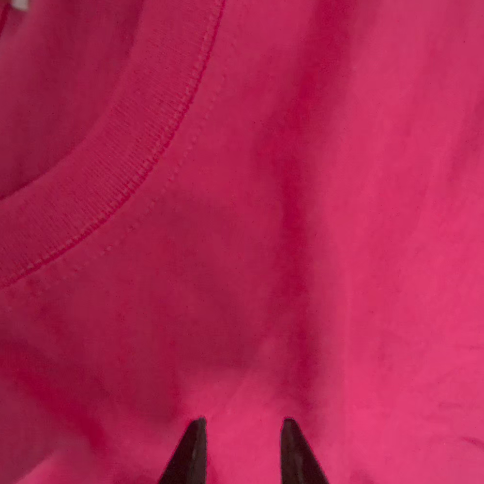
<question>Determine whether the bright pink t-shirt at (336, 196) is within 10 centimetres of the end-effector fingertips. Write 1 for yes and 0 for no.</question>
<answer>1</answer>
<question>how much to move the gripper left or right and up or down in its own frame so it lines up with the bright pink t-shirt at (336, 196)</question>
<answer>right: 3.2 centimetres, up: 5.6 centimetres</answer>
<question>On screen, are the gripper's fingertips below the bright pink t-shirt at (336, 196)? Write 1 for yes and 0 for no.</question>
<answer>1</answer>
